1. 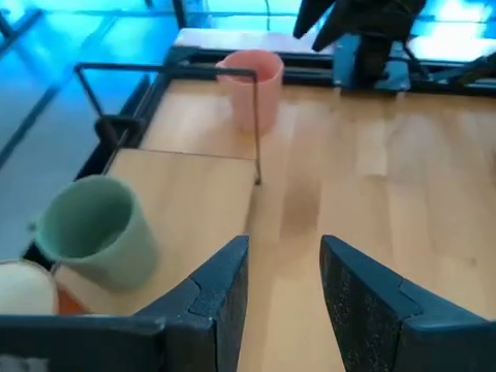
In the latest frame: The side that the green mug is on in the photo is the left.
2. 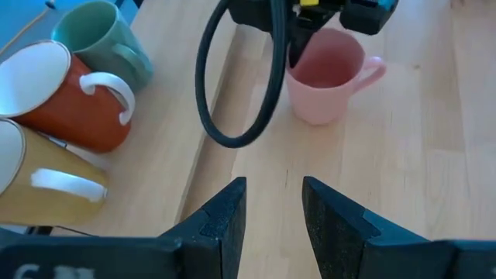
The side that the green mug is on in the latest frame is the left.
